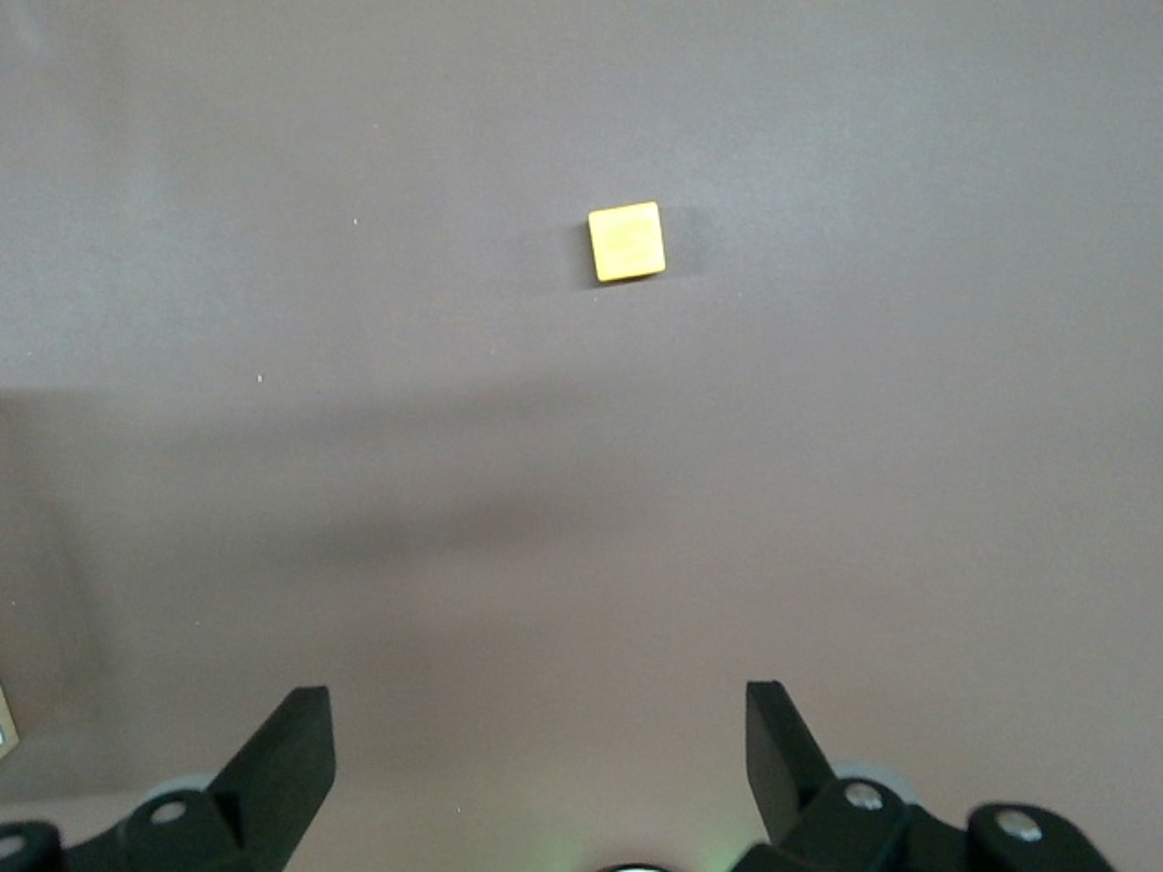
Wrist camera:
Query: Planning a pinch grasp on the block: how wide is it? Give it in centimeters. No need to be exact.
Result: 6 cm
Query: Range to the block? Give it in centimeters. No need to be exact.
Result: 51 cm
